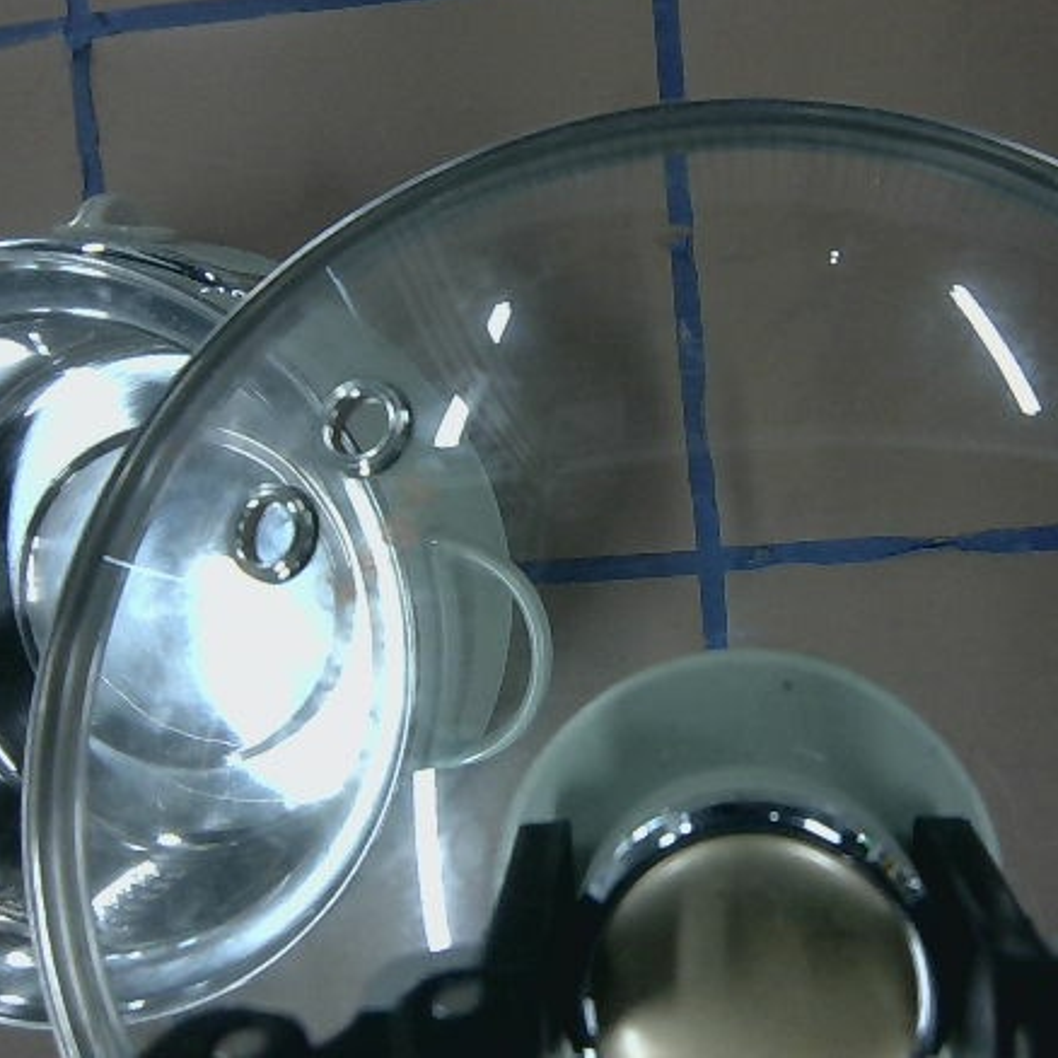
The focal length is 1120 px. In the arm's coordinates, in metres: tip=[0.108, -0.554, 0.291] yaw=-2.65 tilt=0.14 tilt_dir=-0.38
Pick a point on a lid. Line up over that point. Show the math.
Lid: at (858, 394)
Spot straight below the gripper: (739, 882)
Error right in the image ≈ 0.041 m
Error up in the image ≈ 0.088 m
Image right, in the arm's axes = (cos(yaw), sin(yaw)) = (cos(-2.65), sin(-2.65)) = (-0.882, -0.472)
Image up, in the arm's axes = (-sin(yaw), cos(yaw)) = (0.472, -0.882)
Move = error right × image right + error up × image up = 0.041 × (-0.882, -0.472) + 0.088 × (0.472, -0.882) = (0.005, -0.097) m
New position = tip + move = (0.108, -0.554) + (0.005, -0.097) = (0.113, -0.651) m
Distance to move = √(0.005² + (-0.097)²) = 0.097 m
Lined up before the move (within 0.02 m)? 0.097 ≥ 0.02, so no
